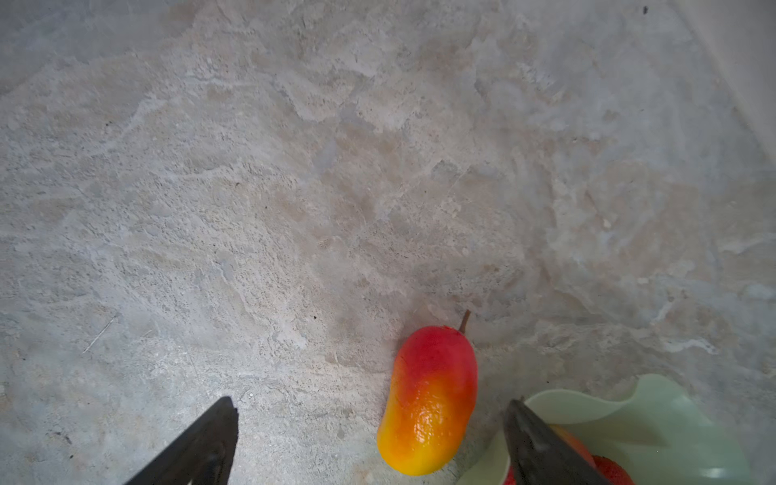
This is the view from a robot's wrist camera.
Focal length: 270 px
In the wrist camera, up or down from the end effector centerline, how far is the fruit bowl at pixel (653, 431), in mm?
It's 81 mm down.
Along the approach vector, what's the offset from the TCP to the fruit bowl at pixel (653, 431), in mm?
Looks like 43 mm.
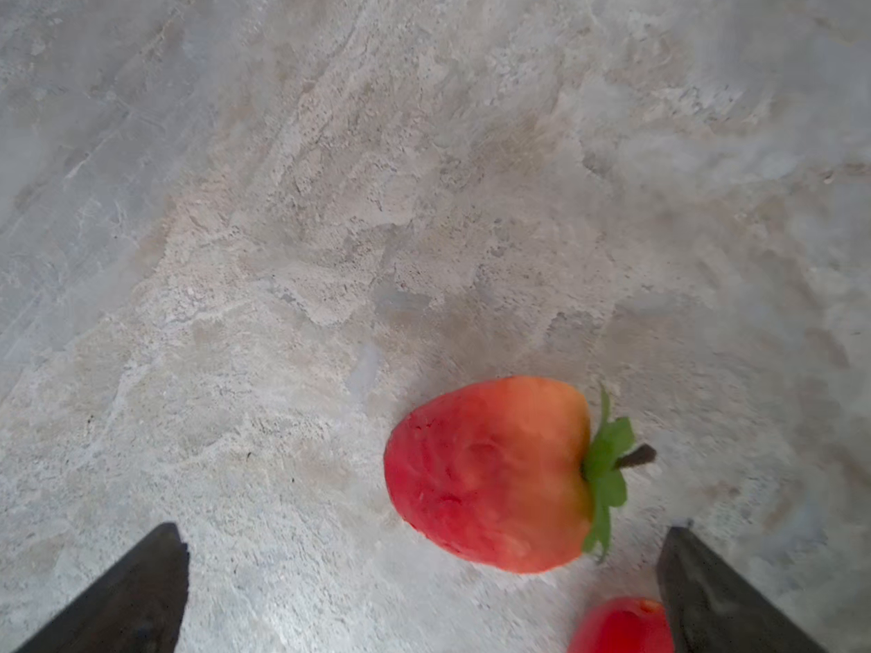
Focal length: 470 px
Along the approach vector, what's the offset from the TCP to the big strawberry at pixel (504, 482), in mm?
Looks like 32 mm.
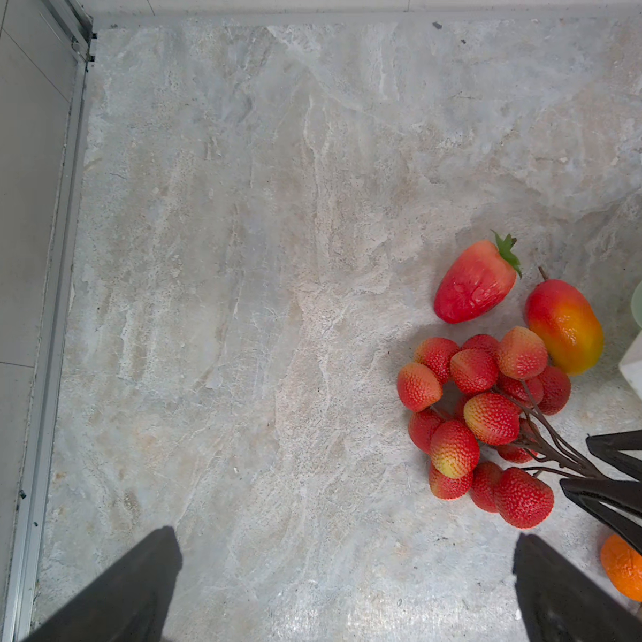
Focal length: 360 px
Along the approach vector, what's the offset from the TCP to the strawberry at pixel (478, 282), in mm?
Looks like 233 mm.
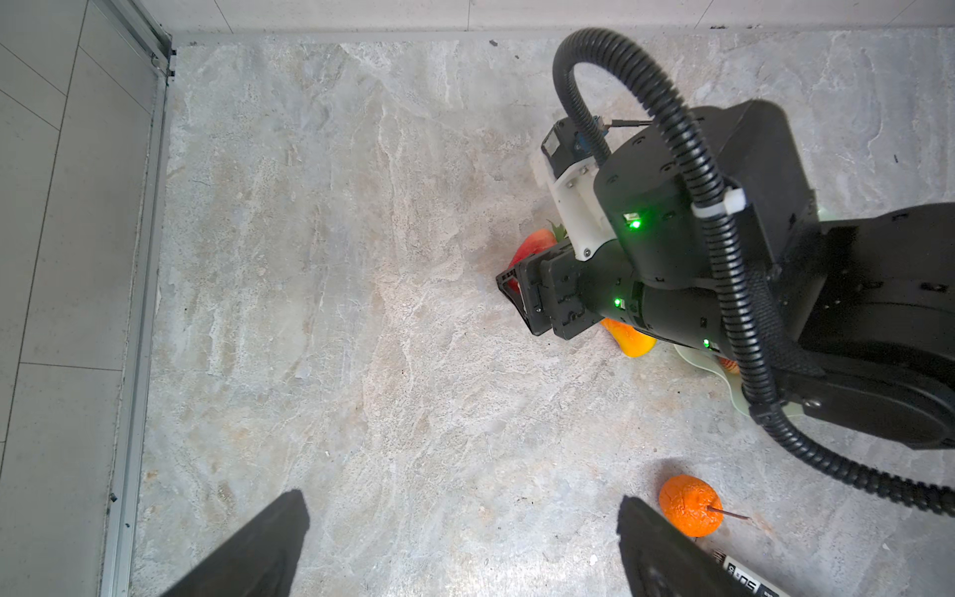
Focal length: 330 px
Along the approach vector, what's the offset from the TCP to the small orange at pixel (688, 494), in mm?
Looks like 141 mm.
